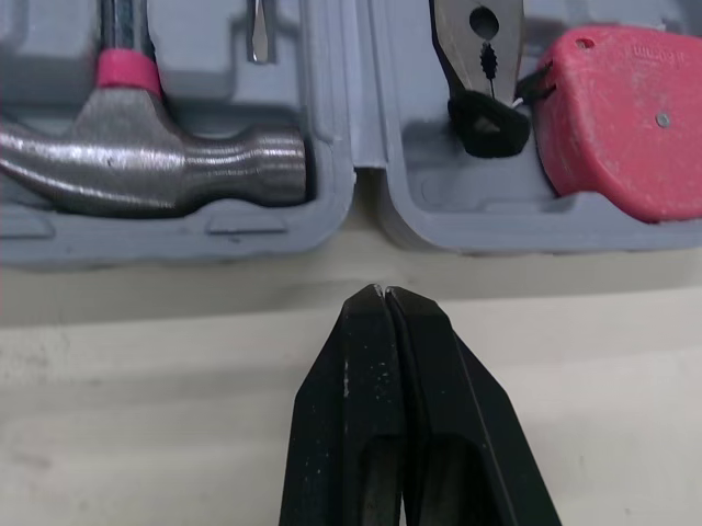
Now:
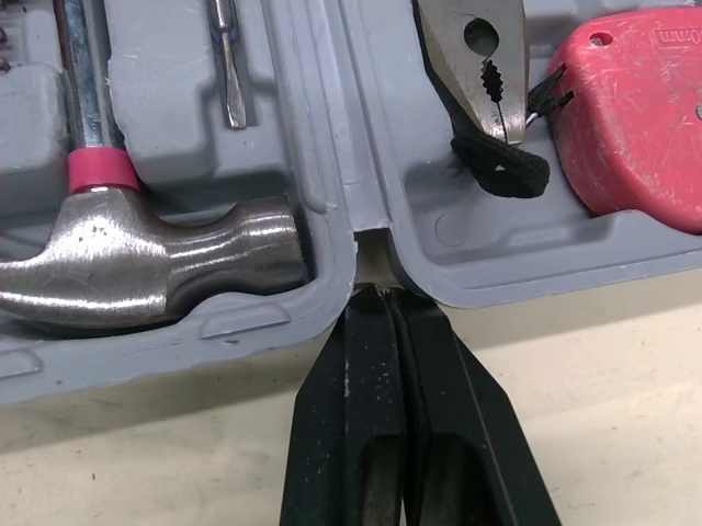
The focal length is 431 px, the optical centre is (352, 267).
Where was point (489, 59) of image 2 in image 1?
[488, 43]
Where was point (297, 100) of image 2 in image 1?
[319, 43]
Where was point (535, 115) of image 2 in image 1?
[522, 101]
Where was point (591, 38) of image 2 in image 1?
[576, 42]
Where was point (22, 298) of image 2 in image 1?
[40, 170]
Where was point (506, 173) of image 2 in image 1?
[492, 136]
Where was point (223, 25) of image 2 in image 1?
out of view
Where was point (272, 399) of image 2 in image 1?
[255, 315]
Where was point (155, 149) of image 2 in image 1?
[182, 64]
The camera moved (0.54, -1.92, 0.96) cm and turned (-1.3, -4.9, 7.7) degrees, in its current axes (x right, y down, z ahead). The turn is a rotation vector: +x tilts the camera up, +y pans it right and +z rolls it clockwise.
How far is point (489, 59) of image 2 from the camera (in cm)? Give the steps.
Same point in image 1: (488, 43)
Lens distortion: small
With the camera's turn undone = (488, 43) rotated by (1.3, 4.9, -7.7) degrees = (498, 4)
Disparity in y = 4 - 59 = -55 px
Pixels from centre = 4 - 267 = -263 px
Depth = (focal length * move down - pixels from centre * move ahead) / disparity = (431 * (-1.92) - (-263) * 0.96) / (-55) = (-827.52 - (-252.48)) / (-55) = -575.04 / (-55) = 10.5 cm
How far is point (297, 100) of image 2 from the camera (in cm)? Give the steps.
Same point in image 1: (319, 43)
Lens distortion: small
With the camera's turn undone = (319, 43) rotated by (1.3, 4.9, -7.7) degrees = (325, 36)
Disparity in y = 36 - 100 = -64 px
Pixels from centre = 36 - 267 = -231 px
Depth = (focal length * move down - pixels from centre * move ahead) / disparity = (431 * (-1.92) - (-231) * 0.96) / (-64) = (-827.52 - (-221.76)) / (-64) = -605.76 / (-64) = 9.5 cm
